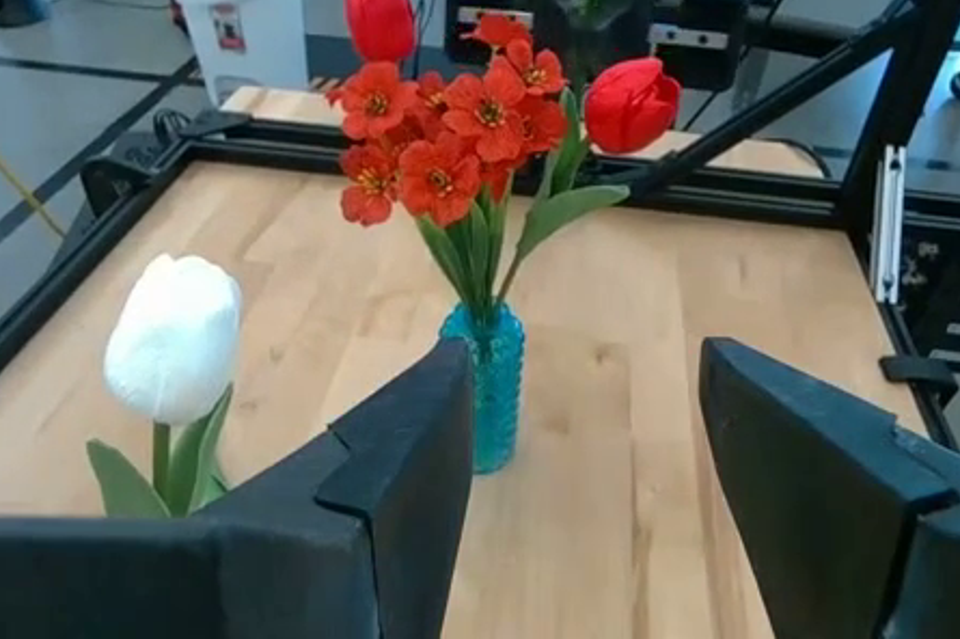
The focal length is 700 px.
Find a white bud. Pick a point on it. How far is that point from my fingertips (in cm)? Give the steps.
Where the fingertips would meet: at (586, 379), depth ≈ 11.0 cm
White bud: at (173, 340), depth ≈ 18.1 cm
Forward = object depth − fingertip depth = 18.1 − 11.0 = 7.1 cm
Right of the fingertips ≈ -10.1 cm
Down from the fingertips ≈ 0.3 cm
Distance = √(forward² + right² + down²) = √(7.1² + (-10.1)² + 0.3²) = 12.3 cm
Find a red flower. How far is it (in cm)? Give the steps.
Position in the image: (633, 91)
Opposite edges: (590, 137), (666, 76)
Size in the image = √((666 − 590)² + (137 − 76)²) = 97 px
Physical size ≈ 3.9 cm
Distance from the camera = focal length × physical size / size in the image = 700 × 3.9 / 97 = 28.1 cm
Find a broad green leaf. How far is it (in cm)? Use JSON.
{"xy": [130, 495], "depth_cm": 18.6}
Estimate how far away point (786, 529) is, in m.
0.080
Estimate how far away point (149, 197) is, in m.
0.710
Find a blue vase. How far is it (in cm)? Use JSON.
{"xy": [495, 340], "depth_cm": 43.3}
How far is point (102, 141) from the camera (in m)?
2.362
